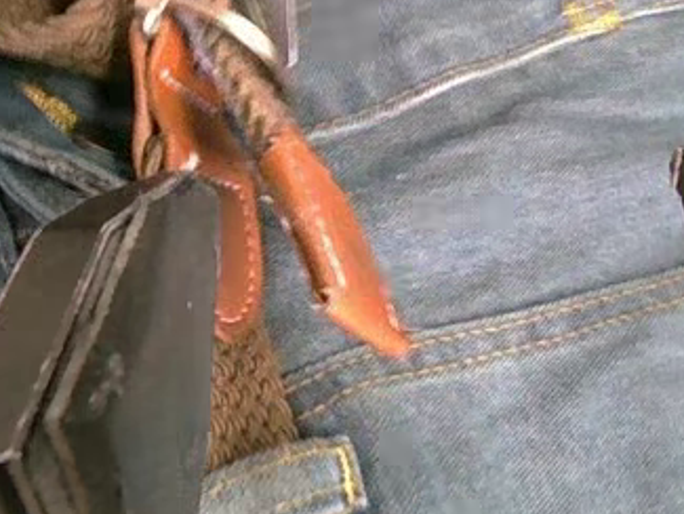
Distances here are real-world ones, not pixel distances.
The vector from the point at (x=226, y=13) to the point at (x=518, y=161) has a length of 11.1 cm.
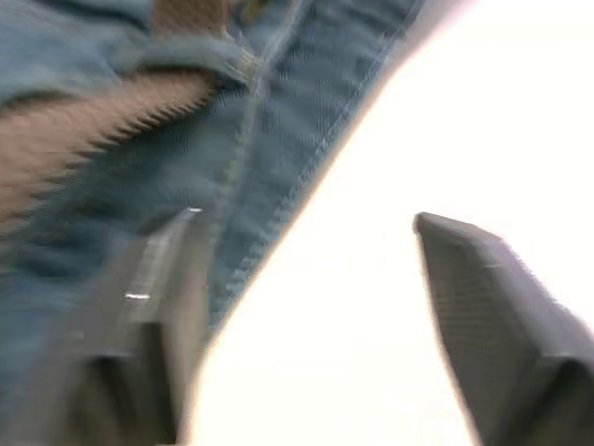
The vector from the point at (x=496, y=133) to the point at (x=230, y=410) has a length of 15.9 cm.
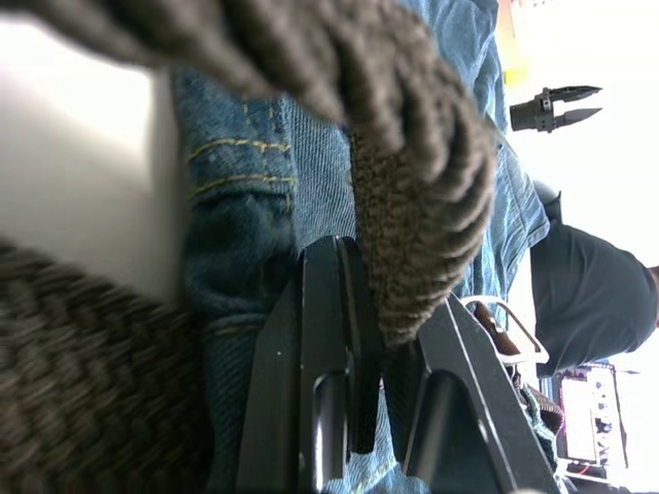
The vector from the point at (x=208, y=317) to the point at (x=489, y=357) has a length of 5.0 cm.
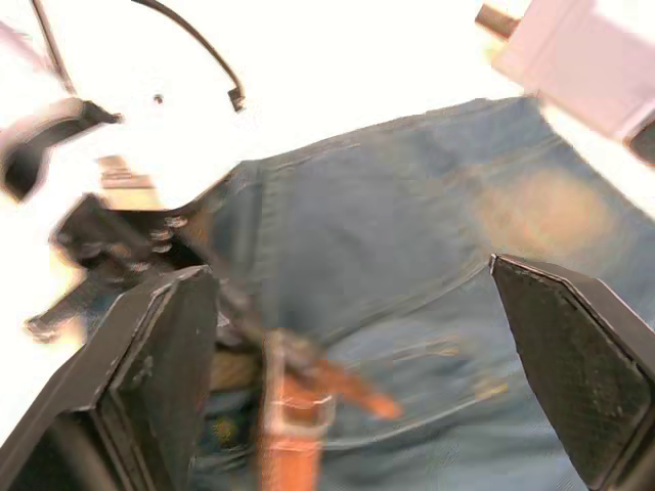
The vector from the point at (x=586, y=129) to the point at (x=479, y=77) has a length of 14.2 cm.
